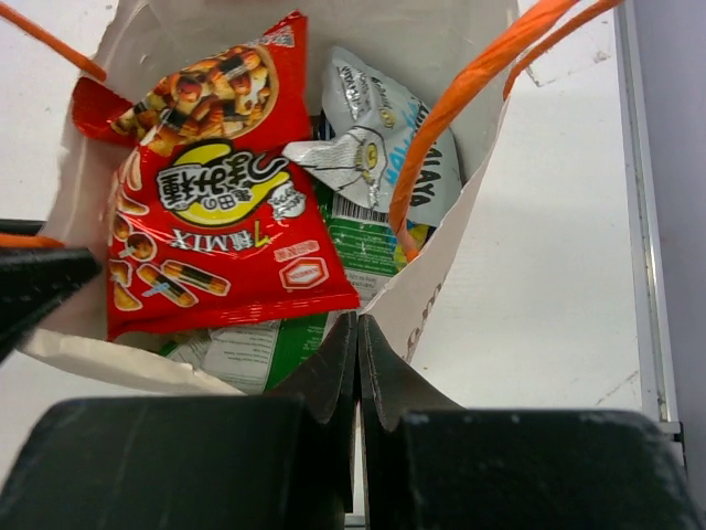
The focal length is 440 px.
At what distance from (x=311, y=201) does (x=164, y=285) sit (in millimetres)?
69

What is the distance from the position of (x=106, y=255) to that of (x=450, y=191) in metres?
0.160

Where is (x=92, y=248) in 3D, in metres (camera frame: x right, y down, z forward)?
(-0.109, -0.009, 0.174)

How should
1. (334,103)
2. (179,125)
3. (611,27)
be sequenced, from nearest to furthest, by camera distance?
(179,125), (334,103), (611,27)

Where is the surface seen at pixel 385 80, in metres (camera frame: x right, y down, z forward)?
(0.012, -0.095, 0.214)

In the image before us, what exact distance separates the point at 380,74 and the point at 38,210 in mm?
373

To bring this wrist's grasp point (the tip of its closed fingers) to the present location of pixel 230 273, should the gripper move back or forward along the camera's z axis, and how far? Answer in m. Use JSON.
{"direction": "forward", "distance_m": 0.026}

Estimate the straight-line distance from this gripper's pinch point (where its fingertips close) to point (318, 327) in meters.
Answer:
0.056

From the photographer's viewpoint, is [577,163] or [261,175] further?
[577,163]

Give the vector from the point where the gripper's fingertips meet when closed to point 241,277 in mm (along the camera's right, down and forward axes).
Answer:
(-48, -16, 27)

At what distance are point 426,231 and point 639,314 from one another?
0.313 meters

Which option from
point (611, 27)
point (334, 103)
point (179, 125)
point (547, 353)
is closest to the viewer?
point (179, 125)

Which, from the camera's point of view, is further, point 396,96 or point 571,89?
point 571,89

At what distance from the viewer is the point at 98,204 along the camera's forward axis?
0.175 metres

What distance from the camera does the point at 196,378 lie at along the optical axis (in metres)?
0.169

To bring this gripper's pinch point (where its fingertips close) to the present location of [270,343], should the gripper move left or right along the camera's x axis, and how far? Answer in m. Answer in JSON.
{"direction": "left", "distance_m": 0.040}

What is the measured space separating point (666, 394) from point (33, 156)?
2.135 ft

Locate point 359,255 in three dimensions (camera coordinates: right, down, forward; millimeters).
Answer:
(-1, -8, 206)

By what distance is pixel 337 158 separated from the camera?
19.4 centimetres

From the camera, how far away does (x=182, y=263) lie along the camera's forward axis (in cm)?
17.2

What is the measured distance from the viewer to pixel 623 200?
0.423m

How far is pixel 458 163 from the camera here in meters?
0.226

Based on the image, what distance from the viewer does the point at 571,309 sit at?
0.405 meters

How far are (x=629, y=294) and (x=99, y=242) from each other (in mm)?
431

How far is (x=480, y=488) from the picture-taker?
0.031 meters

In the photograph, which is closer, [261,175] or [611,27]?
[261,175]

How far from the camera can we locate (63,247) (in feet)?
0.535
